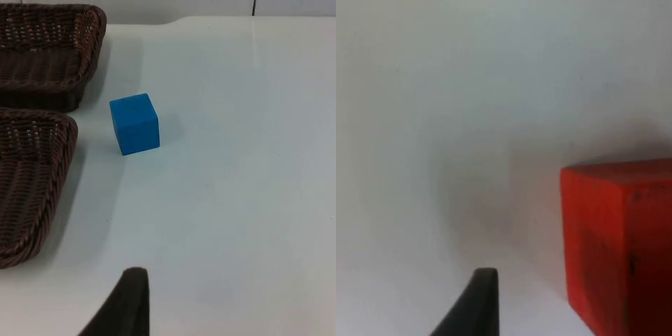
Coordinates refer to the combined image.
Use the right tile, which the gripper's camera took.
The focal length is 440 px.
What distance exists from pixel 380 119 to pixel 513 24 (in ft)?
0.177

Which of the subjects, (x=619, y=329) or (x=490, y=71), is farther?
(x=490, y=71)

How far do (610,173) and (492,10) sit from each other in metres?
0.066

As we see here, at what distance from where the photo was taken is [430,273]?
14.8 centimetres

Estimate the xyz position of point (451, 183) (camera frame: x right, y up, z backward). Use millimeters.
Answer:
(-18, -5, -148)

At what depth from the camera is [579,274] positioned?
14.0 centimetres

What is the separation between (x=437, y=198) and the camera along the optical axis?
0.147 meters

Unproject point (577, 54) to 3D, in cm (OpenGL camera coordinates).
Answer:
(2.5, 3.9, -15.3)

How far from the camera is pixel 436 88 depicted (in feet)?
0.478

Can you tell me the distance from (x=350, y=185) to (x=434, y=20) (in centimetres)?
6.0

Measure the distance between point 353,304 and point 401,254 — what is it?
0.071ft

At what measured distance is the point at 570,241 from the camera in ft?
0.483

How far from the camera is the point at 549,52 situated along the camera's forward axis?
151mm

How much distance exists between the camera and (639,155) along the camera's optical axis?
0.519 ft

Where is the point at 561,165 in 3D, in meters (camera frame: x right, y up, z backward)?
(0.020, 0.001, -0.154)

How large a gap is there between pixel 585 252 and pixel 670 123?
0.061 meters

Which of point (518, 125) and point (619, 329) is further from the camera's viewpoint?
point (518, 125)

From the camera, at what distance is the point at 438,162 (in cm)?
14.7

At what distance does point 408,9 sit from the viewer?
0.470 feet

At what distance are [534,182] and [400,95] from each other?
0.053 metres
